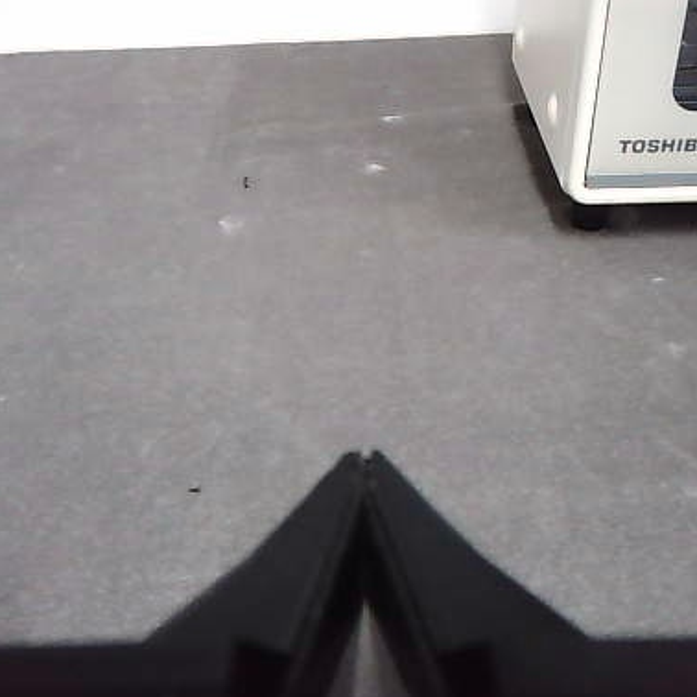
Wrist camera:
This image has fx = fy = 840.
[request] Does the oven at (642, 32) lie closer than 20 cm to the tips of the claw?
[reply] nope
